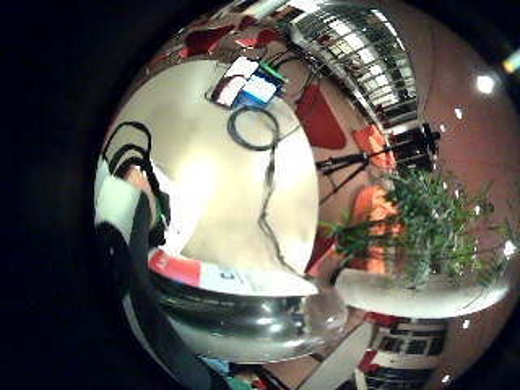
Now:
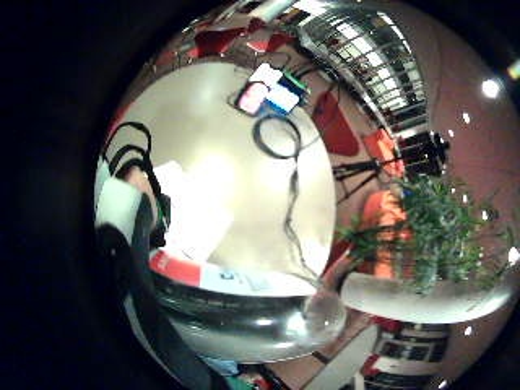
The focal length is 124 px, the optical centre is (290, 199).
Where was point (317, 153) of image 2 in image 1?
[298, 145]
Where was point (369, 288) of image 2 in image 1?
[363, 284]
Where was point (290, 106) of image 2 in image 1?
[267, 96]
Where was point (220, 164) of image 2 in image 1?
[192, 158]
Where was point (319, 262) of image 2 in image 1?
[300, 259]
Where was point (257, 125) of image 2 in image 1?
[233, 118]
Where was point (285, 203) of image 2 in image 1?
[260, 197]
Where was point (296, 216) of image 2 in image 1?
[273, 211]
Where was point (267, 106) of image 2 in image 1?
[243, 98]
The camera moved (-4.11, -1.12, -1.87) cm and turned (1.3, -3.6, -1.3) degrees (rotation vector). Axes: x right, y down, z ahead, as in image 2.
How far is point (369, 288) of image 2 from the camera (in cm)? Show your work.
Match in image 1: (363, 284)
Lens distortion: too large to triangulate
Estimated depth ≈ 104.1 cm
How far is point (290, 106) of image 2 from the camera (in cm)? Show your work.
Match in image 1: (267, 96)
Lens distortion: too large to triangulate
Estimated depth ≈ 34.6 cm
